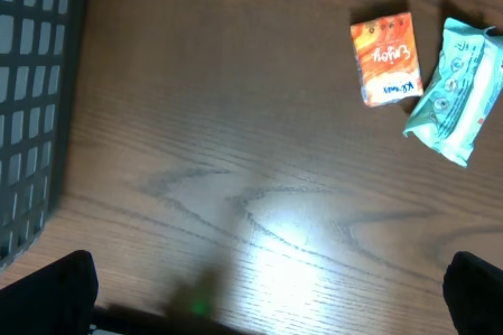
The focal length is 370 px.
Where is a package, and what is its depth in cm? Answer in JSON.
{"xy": [480, 57], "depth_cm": 32.0}
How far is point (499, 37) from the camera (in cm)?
32.5
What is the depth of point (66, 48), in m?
0.34
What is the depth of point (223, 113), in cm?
37.3
